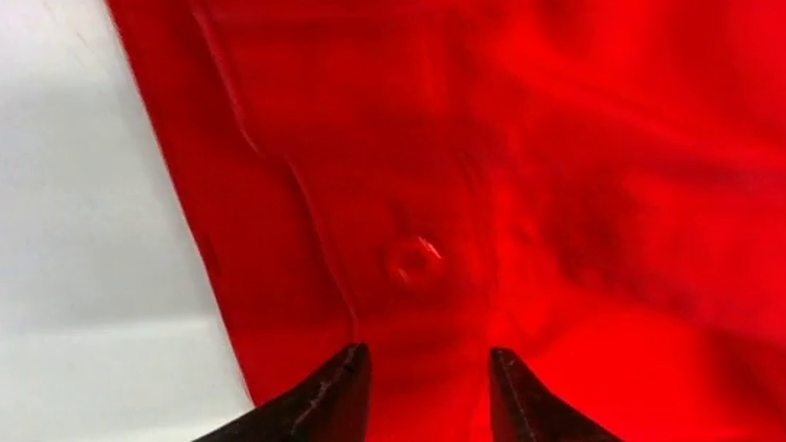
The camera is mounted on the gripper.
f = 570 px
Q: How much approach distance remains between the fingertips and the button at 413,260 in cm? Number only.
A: 2.2
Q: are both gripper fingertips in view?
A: Yes, two black fingertips show at the bottom edge.
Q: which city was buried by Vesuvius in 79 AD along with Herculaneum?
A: Pompeii
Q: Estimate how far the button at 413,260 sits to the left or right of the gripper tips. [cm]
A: 0.4 to the left
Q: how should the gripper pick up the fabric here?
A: Pinch a raised fold gently and lift slowly so it doesn't snag or slip.
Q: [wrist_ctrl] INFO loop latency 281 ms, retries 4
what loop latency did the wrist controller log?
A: The logged loop latency was 281 ms.
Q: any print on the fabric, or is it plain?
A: It's plain red with no print, just folds and raised edges.
